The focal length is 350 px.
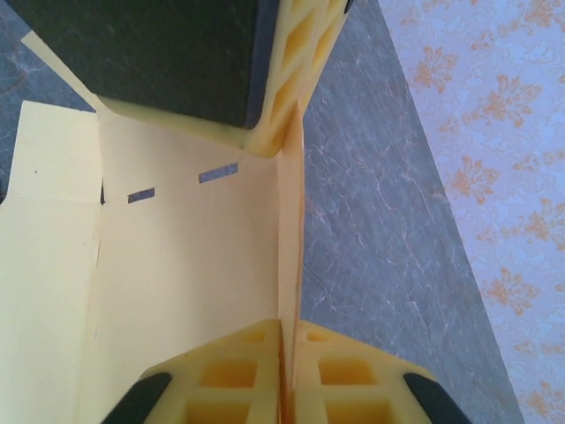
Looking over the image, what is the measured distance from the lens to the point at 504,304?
421 millimetres

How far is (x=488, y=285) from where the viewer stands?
1.409ft

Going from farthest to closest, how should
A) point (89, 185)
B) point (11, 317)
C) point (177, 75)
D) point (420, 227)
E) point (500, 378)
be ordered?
point (500, 378)
point (420, 227)
point (89, 185)
point (11, 317)
point (177, 75)

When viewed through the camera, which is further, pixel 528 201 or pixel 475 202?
pixel 475 202

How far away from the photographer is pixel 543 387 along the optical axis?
1.353ft

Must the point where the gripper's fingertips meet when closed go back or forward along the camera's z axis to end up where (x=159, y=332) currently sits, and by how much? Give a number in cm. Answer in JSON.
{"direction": "forward", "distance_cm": 4.7}

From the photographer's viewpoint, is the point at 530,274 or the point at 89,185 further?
the point at 530,274

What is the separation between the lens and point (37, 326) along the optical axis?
14.2cm

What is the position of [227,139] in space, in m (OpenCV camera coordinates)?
(-0.010, -0.012, 0.059)

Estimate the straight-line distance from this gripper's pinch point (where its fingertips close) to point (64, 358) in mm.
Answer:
108

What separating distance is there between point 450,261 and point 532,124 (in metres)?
0.171

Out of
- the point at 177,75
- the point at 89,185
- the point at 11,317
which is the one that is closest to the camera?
the point at 177,75

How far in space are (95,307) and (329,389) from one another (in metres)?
0.129

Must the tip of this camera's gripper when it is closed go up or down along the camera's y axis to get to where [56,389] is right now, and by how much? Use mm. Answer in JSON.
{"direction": "down", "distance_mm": 38}

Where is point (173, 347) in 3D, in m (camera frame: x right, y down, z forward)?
(-0.045, 0.055, 0.137)

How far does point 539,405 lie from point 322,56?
530 mm

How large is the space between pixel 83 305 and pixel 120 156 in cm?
6.8

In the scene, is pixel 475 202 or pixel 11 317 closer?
pixel 11 317

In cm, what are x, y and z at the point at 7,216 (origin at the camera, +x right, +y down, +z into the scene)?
(-12.0, 0.3, 14.8)

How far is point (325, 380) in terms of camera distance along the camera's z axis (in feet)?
0.222

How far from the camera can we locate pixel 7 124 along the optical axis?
0.158 metres

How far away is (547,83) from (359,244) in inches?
10.32

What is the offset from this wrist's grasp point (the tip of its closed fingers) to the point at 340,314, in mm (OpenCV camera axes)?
(42, 47, 174)

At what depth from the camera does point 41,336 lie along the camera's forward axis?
14.1 cm

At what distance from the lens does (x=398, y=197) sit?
1.193 feet

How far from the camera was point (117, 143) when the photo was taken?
0.159m

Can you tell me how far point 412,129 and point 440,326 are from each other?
0.230 meters
